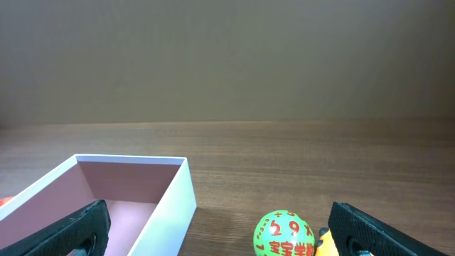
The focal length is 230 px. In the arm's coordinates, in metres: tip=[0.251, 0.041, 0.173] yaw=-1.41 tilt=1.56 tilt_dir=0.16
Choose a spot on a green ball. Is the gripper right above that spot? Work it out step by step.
Green ball: at (282, 233)
Spot straight below the gripper: below the picture
Offset right in the picture ≈ 0.045 m
Offset up in the picture ≈ 0.090 m
Picture right, in the arm's axes = (cos(yaw), sin(yaw)) = (cos(-1.41), sin(-1.41)) = (0.160, -0.987)
Picture up, in the arm's axes = (-sin(yaw), cos(yaw)) = (0.987, 0.160)
Move = offset right × picture right + offset up × picture up = 0.045 × (0.160, -0.987) + 0.090 × (0.987, 0.160) = (0.096, -0.030) m
Target = tip + move = (0.251, 0.041) + (0.096, -0.030) = (0.347, 0.011) m
Length of the move = √(0.096² + (-0.030)²) = 0.101 m
Lined up (within 0.02 m)? 0.101 ≥ 0.02, so no
